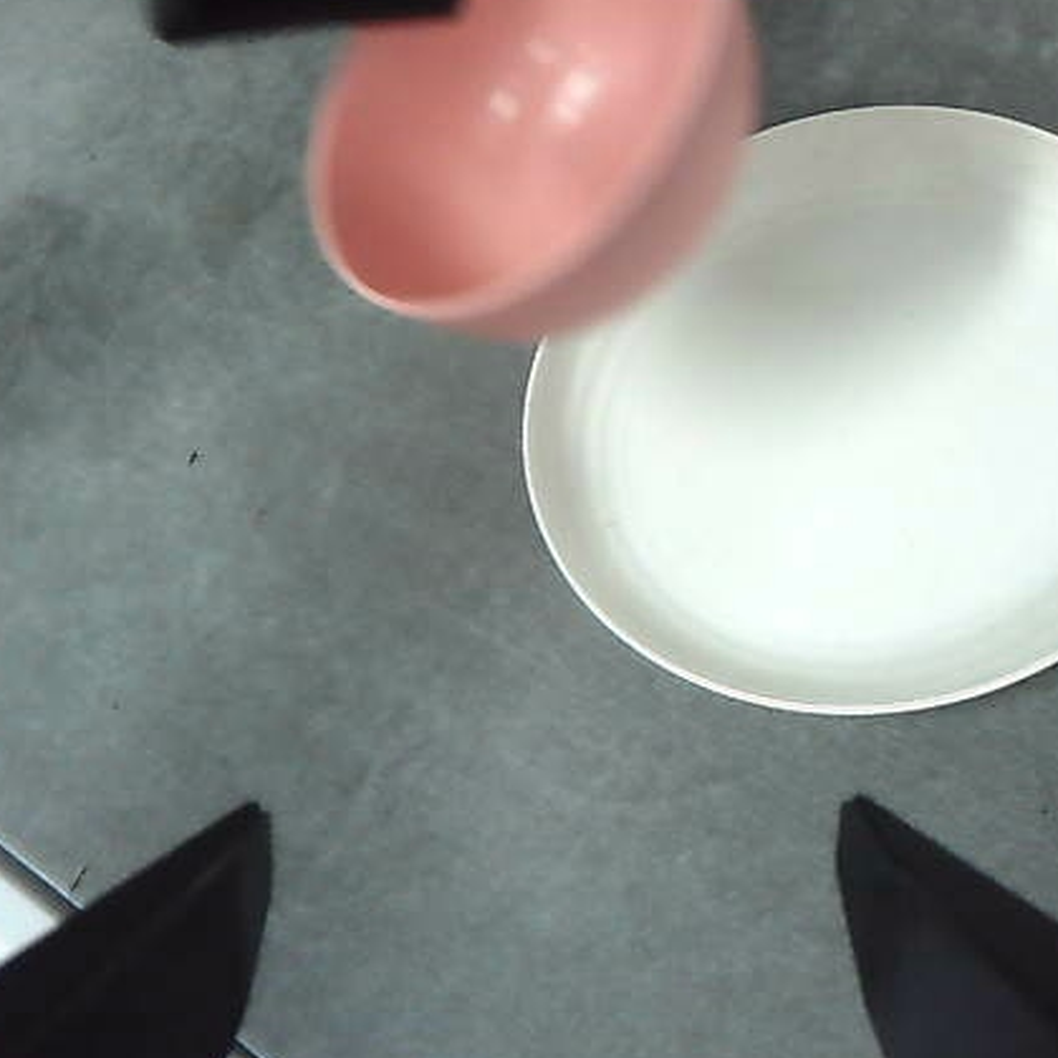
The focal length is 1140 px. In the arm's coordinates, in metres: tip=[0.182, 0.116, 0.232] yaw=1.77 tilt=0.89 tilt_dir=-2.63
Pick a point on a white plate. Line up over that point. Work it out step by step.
White plate: at (902, 440)
Going straight down, the gripper lands at: (829, 1010)
Gap right in the image: about 0.040 m
Gap up in the image: about 0.160 m
Image right, in the arm's axes = (cos(yaw), sin(yaw)) = (cos(1.77), sin(1.77)) = (-0.198, 0.980)
Image up, in the arm's axes = (-sin(yaw), cos(yaw)) = (-0.980, -0.198)
Move = gap right * image right + gap up * image up = 0.040 * (-0.198, 0.980) + 0.160 * (-0.980, -0.198) = (-0.165, 0.008) m
Target = tip + move = (0.182, 0.116) + (-0.165, 0.008) = (0.017, 0.124) m
Distance to move = sqrt((-0.165)^2 + 0.008^2) = 0.165 m
Lined up already (within 0.02 m)? 0.165 >= 0.02, so no
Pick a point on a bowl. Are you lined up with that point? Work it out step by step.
Bowl: at (526, 152)
Going straight down, the gripper lands at: (829, 1010)
Gap right in the image: about -0.056 m
Gap up in the image: about 0.238 m
Image right, in the arm's axes = (cos(yaw), sin(yaw)) = (cos(1.77), sin(1.77)) = (-0.198, 0.980)
Image up, in the arm's axes = (-sin(yaw), cos(yaw)) = (-0.980, -0.198)
Move = gap right * image right + gap up * image up = -0.056 * (-0.198, 0.980) + 0.238 * (-0.980, -0.198) = (-0.222, -0.102) m
Target = tip + move = (0.182, 0.116) + (-0.222, -0.102) = (-0.040, 0.014) m
Distance to move = sqrt((-0.222)^2 + (-0.102)^2) = 0.244 m
Lined up (within 0.02 m)? 0.244 >= 0.02, so no
